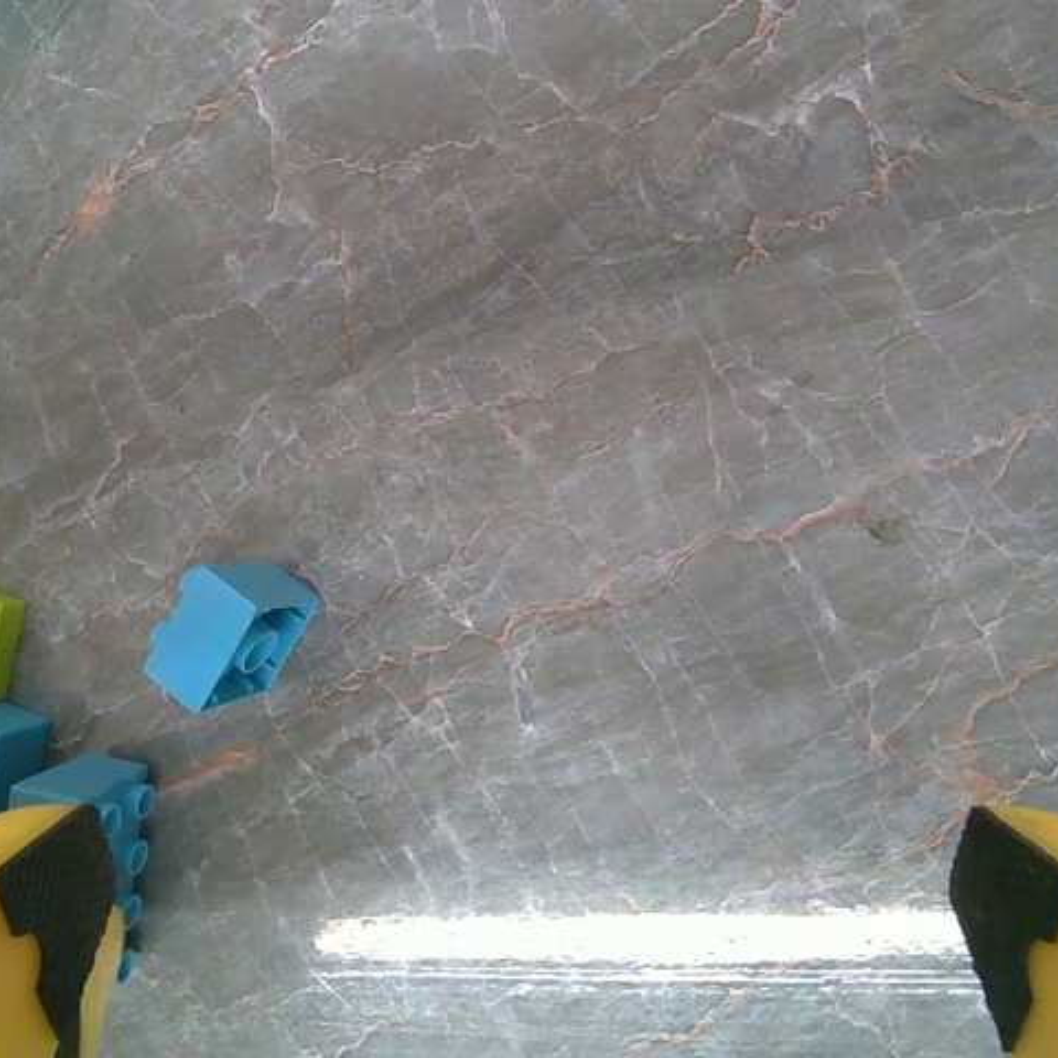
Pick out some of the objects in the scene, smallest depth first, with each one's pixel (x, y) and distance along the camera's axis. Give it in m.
- blue toy brick: [232, 629], 0.207 m
- blue toy brick: [122, 794], 0.237 m

